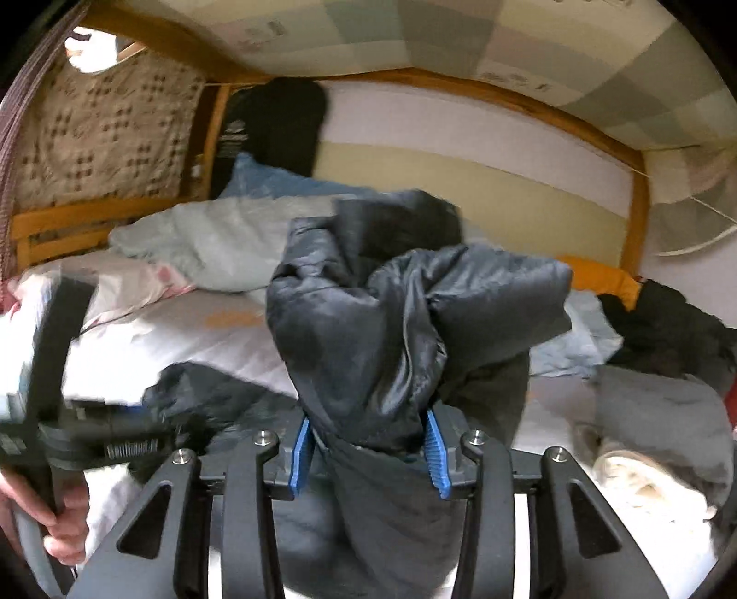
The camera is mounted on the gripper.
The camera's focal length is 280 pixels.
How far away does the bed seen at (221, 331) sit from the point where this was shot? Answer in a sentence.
The distance from the camera to the bed seen at (221, 331) comes out to 53.1 cm.
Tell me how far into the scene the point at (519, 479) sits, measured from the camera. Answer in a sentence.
The camera depth at the point at (519, 479) is 6.3 cm.
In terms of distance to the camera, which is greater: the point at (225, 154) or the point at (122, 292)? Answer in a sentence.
Checking the point at (225, 154) against the point at (122, 292), the farther from the camera turns out to be the point at (225, 154).
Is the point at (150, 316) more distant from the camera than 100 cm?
no
